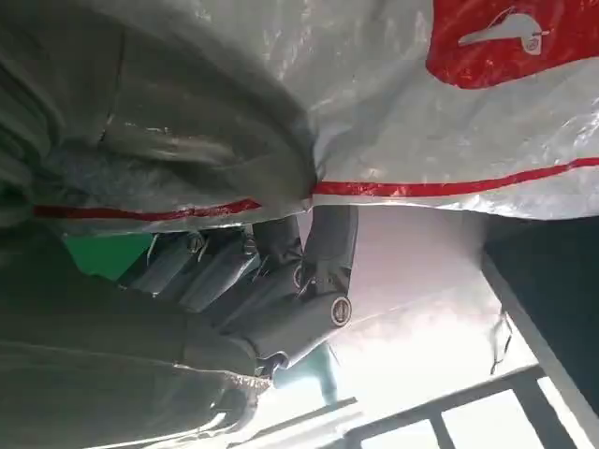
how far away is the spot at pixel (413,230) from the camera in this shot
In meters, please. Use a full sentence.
The spot at pixel (413,230) is at a depth of 0.260 meters.
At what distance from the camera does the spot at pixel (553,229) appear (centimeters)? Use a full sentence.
The camera is separated from the spot at pixel (553,229) by 28.3 centimeters.
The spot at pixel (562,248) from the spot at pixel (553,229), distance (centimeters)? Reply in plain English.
Straight-line distance, the spot at pixel (562,248) to the spot at pixel (553,229): 1.7 centimeters.
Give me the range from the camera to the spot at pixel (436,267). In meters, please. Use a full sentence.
In this image, the depth of the spot at pixel (436,267) is roughly 0.297 meters.
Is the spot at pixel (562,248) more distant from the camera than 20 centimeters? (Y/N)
Y
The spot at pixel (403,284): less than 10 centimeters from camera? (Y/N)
N
